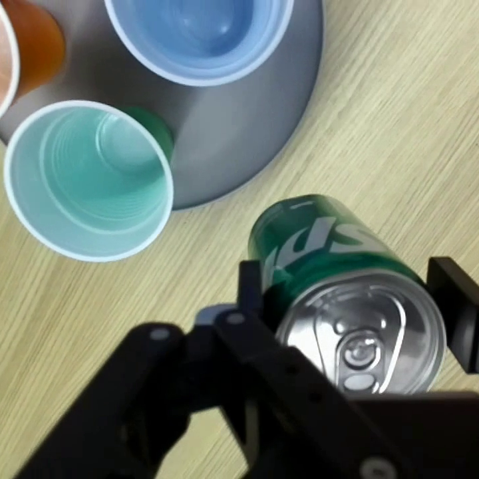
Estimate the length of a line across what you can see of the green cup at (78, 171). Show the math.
Physical size ≈ 9.3 cm
Edge pixels: (26, 119), (150, 243)
Apparent size = sqrt((150 - 26)^2 + (243 - 119)^2) = 175 px
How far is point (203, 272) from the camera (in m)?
0.429
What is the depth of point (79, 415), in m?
0.091
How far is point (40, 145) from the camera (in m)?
0.275
